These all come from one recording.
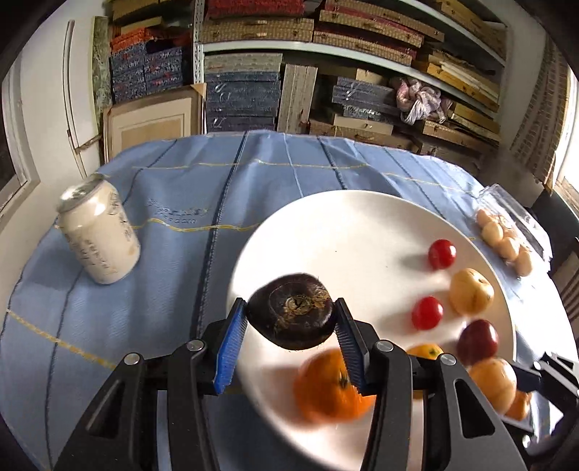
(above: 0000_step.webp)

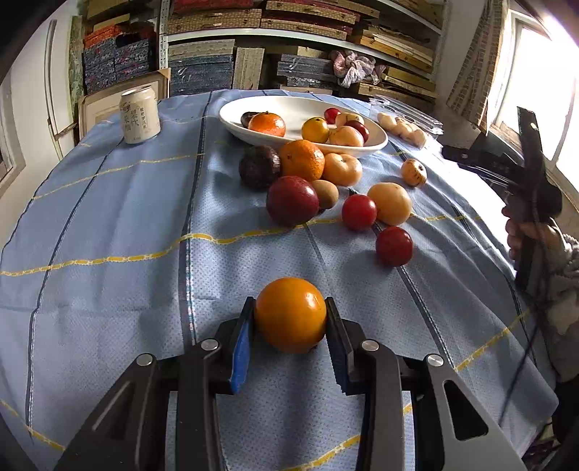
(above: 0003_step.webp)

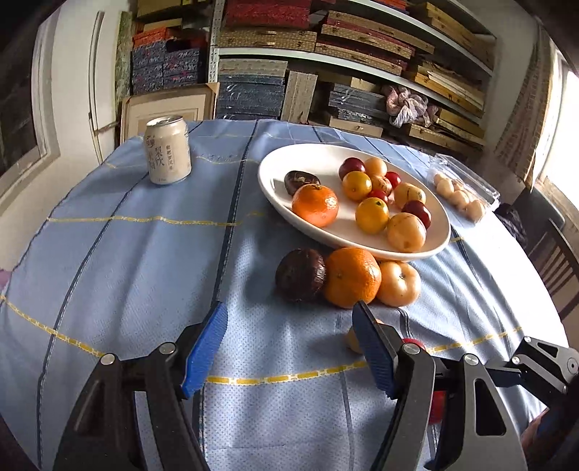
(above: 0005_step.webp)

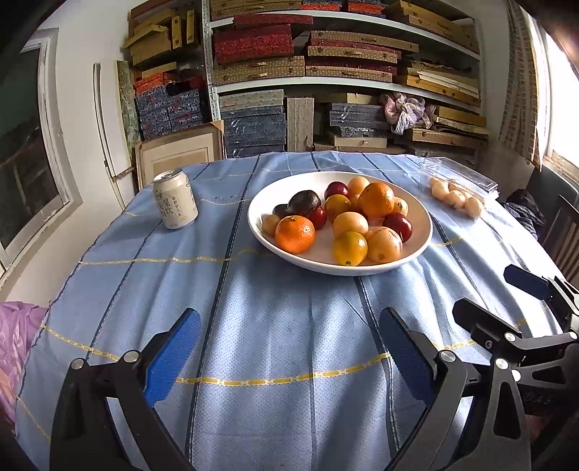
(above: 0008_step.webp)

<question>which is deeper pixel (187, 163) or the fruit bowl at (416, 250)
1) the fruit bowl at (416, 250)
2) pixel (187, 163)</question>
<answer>2</answer>
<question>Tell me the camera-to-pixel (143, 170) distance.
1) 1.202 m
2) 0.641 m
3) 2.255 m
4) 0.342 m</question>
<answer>1</answer>
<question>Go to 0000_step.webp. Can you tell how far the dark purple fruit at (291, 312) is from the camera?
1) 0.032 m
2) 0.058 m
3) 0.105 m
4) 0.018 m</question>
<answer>3</answer>
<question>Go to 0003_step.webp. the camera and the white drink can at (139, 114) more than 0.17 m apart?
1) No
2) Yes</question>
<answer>2</answer>
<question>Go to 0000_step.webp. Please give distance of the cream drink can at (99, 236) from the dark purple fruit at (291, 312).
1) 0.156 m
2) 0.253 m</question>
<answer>1</answer>
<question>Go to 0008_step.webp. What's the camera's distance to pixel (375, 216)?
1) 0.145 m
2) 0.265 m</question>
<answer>2</answer>
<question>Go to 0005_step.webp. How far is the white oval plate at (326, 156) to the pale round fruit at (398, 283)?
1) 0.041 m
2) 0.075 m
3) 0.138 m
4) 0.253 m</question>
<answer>4</answer>
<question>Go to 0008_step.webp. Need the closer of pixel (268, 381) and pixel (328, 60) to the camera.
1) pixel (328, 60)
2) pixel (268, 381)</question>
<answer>2</answer>
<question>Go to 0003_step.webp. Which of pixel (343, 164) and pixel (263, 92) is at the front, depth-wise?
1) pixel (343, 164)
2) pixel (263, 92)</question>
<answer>1</answer>
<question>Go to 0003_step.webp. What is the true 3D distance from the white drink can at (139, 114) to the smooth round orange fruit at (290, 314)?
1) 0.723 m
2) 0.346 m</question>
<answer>2</answer>
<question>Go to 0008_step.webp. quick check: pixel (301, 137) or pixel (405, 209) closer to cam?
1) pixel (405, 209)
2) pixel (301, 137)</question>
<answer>1</answer>
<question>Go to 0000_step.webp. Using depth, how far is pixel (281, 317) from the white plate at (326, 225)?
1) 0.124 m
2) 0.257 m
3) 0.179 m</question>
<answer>1</answer>
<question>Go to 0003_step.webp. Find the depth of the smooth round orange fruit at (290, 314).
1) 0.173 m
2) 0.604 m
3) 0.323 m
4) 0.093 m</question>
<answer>4</answer>
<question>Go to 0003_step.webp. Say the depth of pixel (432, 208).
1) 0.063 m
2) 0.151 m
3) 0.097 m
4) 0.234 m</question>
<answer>4</answer>
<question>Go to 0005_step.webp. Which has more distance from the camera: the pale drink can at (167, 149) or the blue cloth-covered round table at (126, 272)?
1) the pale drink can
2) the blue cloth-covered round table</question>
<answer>1</answer>
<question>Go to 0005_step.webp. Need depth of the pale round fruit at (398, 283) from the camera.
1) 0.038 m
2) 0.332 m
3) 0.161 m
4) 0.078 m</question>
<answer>3</answer>
